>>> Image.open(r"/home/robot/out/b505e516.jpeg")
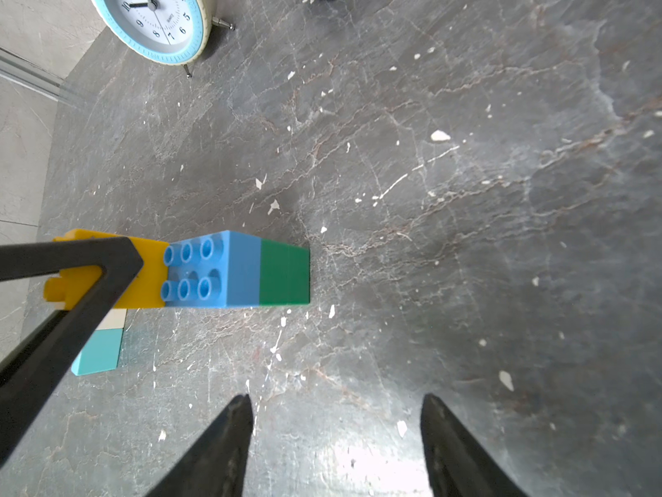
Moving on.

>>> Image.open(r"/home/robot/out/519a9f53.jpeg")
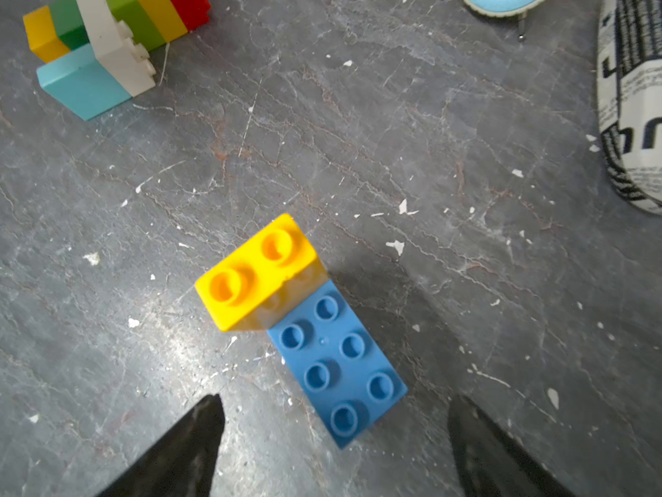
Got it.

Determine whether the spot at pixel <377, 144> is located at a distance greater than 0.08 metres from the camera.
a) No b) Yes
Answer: b) Yes
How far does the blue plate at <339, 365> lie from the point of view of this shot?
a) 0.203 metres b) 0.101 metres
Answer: b) 0.101 metres
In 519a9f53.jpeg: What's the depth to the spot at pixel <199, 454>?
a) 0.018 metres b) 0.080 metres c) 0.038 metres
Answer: b) 0.080 metres
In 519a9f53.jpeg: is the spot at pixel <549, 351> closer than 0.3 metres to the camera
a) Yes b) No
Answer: a) Yes
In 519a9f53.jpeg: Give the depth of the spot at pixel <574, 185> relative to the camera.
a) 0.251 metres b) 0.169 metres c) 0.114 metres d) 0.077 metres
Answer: b) 0.169 metres
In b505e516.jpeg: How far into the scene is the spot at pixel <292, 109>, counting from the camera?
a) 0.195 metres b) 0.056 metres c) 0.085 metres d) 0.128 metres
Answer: a) 0.195 metres
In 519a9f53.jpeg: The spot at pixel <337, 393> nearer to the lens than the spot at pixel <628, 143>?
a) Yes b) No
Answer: a) Yes
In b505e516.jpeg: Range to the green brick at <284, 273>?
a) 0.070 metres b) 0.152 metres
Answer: b) 0.152 metres
